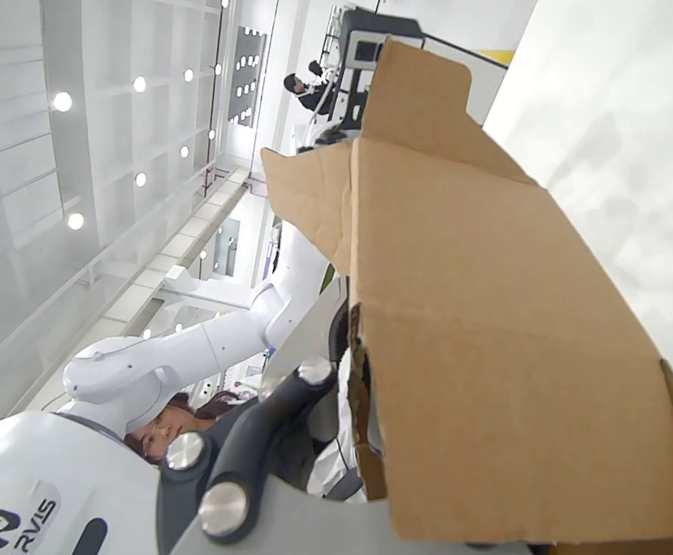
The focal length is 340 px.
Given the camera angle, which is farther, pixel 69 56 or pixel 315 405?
pixel 69 56

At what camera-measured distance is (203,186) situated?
694.0 centimetres

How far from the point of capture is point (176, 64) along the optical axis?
18.350ft

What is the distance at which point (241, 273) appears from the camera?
6421 millimetres

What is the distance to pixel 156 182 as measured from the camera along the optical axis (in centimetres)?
598.6

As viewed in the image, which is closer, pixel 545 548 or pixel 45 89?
pixel 545 548

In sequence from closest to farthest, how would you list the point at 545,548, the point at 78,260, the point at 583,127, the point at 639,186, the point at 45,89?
the point at 545,548, the point at 639,186, the point at 583,127, the point at 45,89, the point at 78,260

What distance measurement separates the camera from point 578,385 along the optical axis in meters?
0.07

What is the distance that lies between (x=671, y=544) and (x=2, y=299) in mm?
5591

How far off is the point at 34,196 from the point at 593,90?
5.57m

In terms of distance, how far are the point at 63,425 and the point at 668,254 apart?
2.040 ft

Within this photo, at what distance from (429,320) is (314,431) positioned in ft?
0.13

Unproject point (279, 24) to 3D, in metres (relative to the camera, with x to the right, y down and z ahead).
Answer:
(-1.029, -4.498, 5.911)

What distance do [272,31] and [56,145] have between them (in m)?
4.01

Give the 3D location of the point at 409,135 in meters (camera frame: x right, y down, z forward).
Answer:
(0.027, -0.053, 0.123)

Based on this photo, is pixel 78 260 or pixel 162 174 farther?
pixel 162 174

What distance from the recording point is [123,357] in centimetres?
53.1

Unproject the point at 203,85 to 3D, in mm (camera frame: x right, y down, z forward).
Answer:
(-2469, -3574, 6367)

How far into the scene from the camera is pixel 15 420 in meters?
0.42

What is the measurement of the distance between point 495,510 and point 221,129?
7.63m

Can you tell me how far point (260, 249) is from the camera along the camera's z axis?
633.8cm

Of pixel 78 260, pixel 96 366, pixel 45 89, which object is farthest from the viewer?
pixel 78 260

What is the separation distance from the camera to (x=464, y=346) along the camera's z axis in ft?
0.23
